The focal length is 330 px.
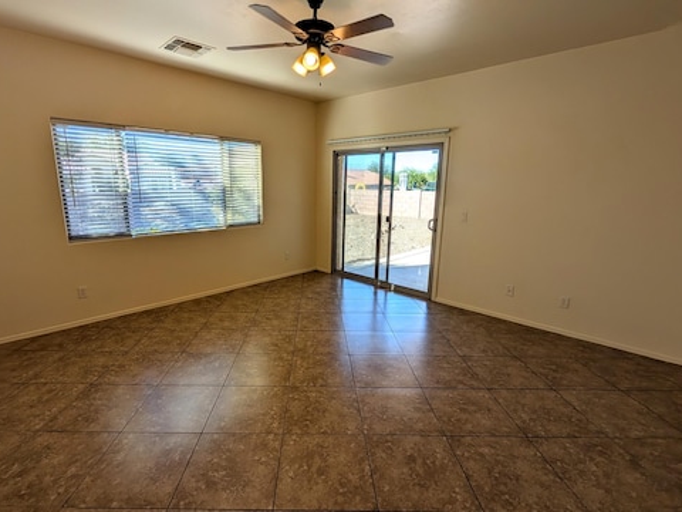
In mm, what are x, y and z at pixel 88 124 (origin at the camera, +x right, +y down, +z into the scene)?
(-2457, -1277, 3020)

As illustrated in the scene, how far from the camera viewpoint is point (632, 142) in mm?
3036

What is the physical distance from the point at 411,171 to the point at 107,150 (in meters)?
3.53

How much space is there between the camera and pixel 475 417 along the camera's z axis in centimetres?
226

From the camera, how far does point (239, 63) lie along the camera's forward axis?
341 centimetres

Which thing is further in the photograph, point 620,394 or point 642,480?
point 620,394

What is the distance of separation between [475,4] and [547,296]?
2760 mm

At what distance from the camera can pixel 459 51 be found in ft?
10.5

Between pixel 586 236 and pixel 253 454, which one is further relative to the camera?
pixel 586 236

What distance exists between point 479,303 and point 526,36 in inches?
105

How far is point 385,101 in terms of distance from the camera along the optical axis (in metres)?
4.45

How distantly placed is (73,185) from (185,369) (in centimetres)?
211

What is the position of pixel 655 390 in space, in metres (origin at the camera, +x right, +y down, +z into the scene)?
(2.31, 0.99, 2.67)

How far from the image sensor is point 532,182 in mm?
3577

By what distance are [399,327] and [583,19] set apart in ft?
9.61

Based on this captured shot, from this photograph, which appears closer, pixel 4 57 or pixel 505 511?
pixel 505 511

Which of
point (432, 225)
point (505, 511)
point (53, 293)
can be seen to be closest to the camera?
point (505, 511)

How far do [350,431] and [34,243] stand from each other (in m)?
3.28

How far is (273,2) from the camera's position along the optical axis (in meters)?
2.27

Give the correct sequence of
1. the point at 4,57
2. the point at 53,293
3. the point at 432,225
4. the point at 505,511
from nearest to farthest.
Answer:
the point at 505,511
the point at 4,57
the point at 53,293
the point at 432,225

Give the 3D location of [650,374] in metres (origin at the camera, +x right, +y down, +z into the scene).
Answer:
(2.45, 0.95, 2.89)

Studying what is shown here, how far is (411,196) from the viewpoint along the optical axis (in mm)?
4537

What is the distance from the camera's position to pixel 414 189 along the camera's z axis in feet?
14.8
